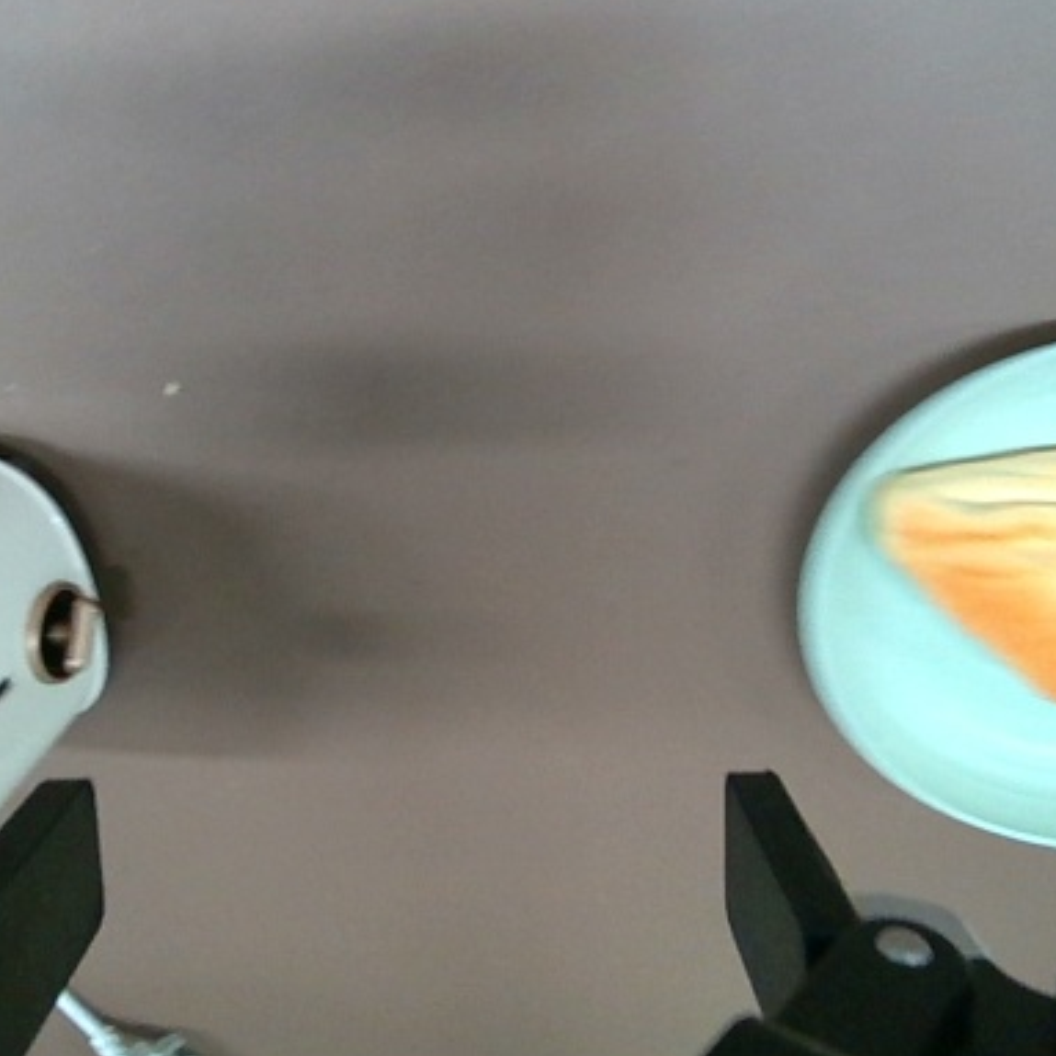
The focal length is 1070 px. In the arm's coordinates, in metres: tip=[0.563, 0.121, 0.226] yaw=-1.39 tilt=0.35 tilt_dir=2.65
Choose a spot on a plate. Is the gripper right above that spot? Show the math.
Plate: pixel (922, 698)
Spot straight below the gripper: (611, 300)
Gap right in the picture ≈ 0.117 m
Gap up in the picture ≈ -0.142 m
Picture right, in the arm's axes = (cos(yaw), sin(yaw)) = (cos(-1.39), sin(-1.39)) = (0.180, -0.984)
Picture up, in the arm's axes = (-sin(yaw), cos(yaw)) = (0.984, 0.180)
Move = gap right × picture right + gap up × picture up = 0.117 × (0.180, -0.984) + (-0.142) × (0.984, 0.180) = (-0.119, -0.141) m
Target = tip + move = (0.563, 0.121) + (-0.119, -0.141) = (0.444, -0.020) m
Distance to move = √((-0.119)² + (-0.141)²) = 0.185 m
Lined up (within 0.02 m)? 0.185 ≥ 0.02, so no
